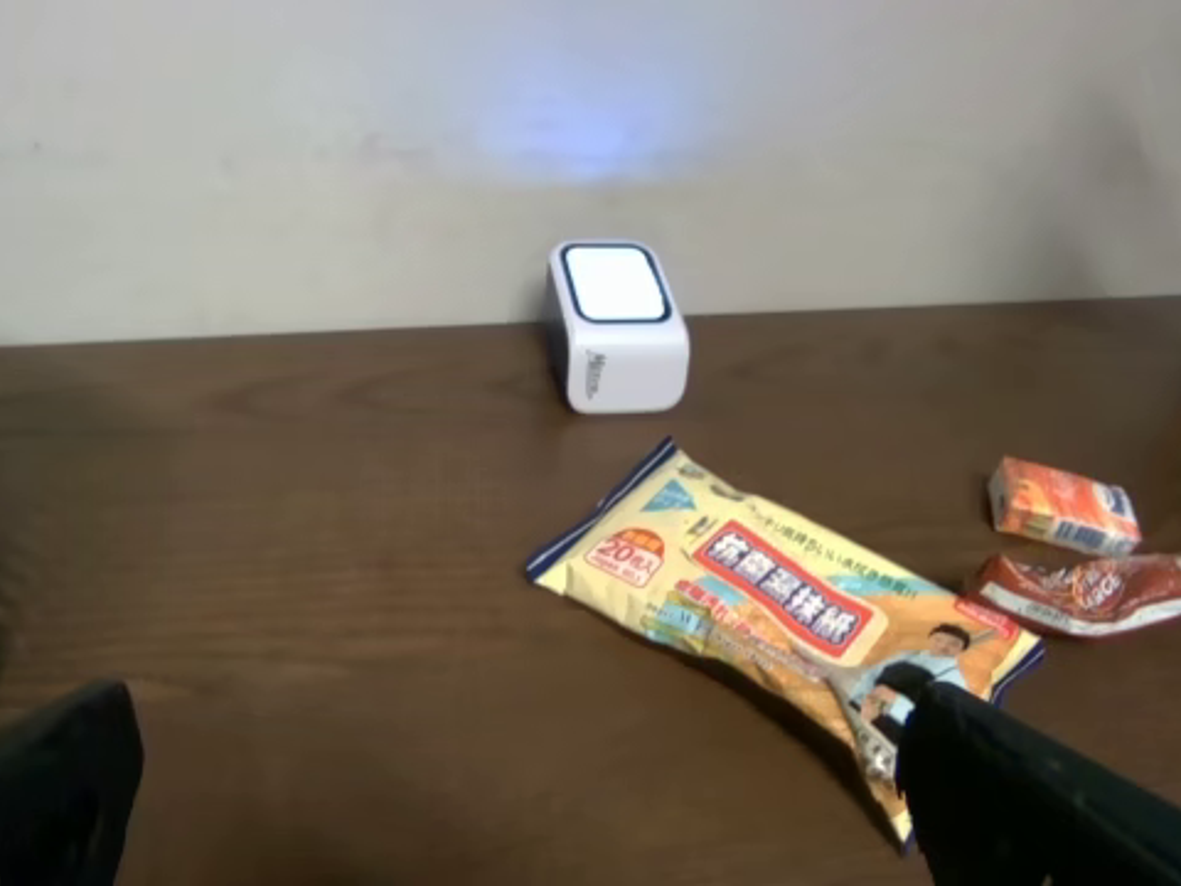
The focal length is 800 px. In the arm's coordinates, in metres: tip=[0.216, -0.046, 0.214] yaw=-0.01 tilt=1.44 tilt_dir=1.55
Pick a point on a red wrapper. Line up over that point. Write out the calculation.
Red wrapper: pixel (1101, 599)
Where the gripper would land: below the picture
Offset right in the picture ~ 0.323 m
Offset up in the picture ~ 0.239 m
Picture right, in the arm's axes = (cos(yaw), sin(yaw)) = (cos(-0.01), sin(-0.01)) = (1.000, -0.010)
Picture up, in the arm's axes = (-sin(yaw), cos(yaw)) = (0.010, 1.000)
Move = offset right * picture right + offset up * picture up = 0.323 * (1.000, -0.010) + 0.239 * (0.010, 1.000) = (0.325, 0.236) m
Target = tip + move = (0.216, -0.046) + (0.325, 0.236) = (0.541, 0.190) m
Distance to move = sqrt(0.325**2 + 0.236**2) = 0.402 m
Lined up before moving (within 0.02 m)? 0.402 >= 0.02, so no
